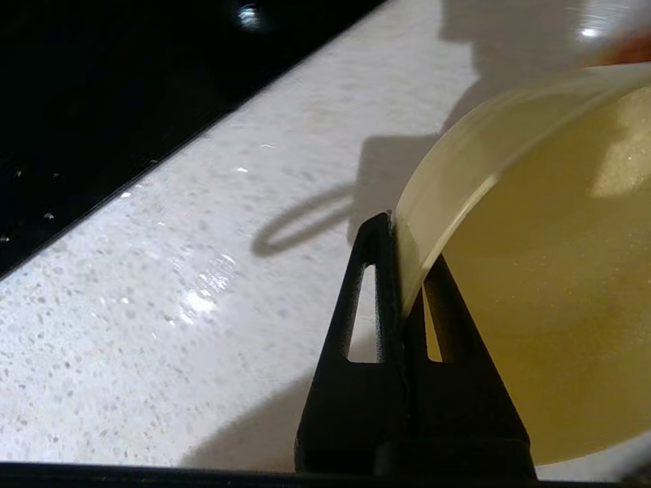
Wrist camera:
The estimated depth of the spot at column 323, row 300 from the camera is 23.2 cm.
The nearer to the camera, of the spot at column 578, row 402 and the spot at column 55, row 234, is the spot at column 578, row 402.
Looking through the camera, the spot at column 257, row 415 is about 24.1 cm away.
